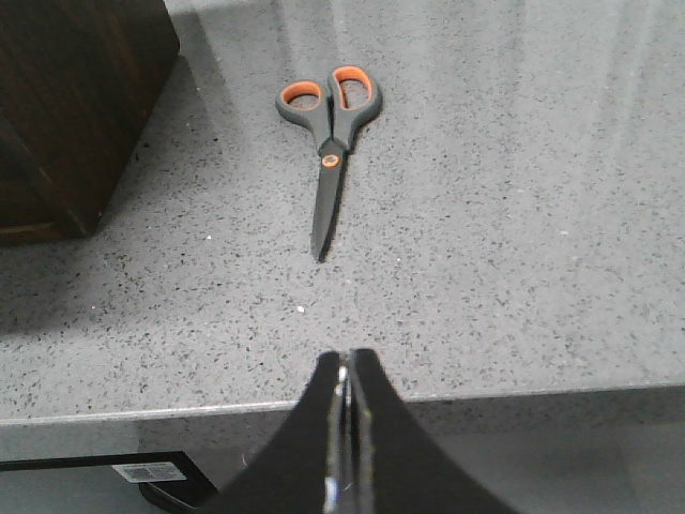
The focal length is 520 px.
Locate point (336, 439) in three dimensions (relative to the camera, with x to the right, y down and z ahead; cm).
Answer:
(-0.1, 2.9, 7.9)

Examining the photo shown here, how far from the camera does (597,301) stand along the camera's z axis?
0.251 meters

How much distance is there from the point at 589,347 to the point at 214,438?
18.1cm

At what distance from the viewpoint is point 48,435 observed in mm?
258

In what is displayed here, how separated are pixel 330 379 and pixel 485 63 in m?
0.375

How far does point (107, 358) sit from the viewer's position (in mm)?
270

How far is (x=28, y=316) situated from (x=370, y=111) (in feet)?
0.830

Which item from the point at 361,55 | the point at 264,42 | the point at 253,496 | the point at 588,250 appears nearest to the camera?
the point at 253,496

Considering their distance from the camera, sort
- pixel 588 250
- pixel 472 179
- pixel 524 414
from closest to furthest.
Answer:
1. pixel 524 414
2. pixel 588 250
3. pixel 472 179

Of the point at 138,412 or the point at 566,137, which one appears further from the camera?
the point at 566,137

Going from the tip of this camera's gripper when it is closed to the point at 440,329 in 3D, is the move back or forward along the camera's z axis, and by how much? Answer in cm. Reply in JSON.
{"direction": "forward", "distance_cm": 13.6}

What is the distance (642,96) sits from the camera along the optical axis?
0.355 m

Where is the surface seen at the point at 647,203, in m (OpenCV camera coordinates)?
(0.164, -0.023, 0.289)

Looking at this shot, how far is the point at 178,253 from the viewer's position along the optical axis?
1.037ft

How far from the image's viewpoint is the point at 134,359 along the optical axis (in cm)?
26.7

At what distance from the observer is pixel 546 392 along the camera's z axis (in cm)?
22.5

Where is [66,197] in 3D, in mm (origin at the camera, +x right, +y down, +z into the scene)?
(-165, -28, 311)

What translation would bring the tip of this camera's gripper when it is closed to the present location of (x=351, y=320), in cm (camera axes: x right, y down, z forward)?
(0.2, 0.6, 14.7)

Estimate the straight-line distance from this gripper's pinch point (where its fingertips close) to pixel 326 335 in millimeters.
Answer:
144

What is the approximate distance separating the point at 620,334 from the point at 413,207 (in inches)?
5.08

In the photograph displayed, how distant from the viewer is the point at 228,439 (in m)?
0.258

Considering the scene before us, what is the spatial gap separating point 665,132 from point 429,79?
16.7 cm

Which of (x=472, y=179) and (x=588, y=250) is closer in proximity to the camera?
(x=588, y=250)

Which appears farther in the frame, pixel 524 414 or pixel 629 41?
pixel 629 41

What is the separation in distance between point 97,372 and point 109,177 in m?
0.147

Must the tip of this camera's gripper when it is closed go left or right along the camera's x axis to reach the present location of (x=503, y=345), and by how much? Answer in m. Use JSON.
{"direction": "right", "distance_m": 0.072}

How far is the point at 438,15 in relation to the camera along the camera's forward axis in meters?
0.483
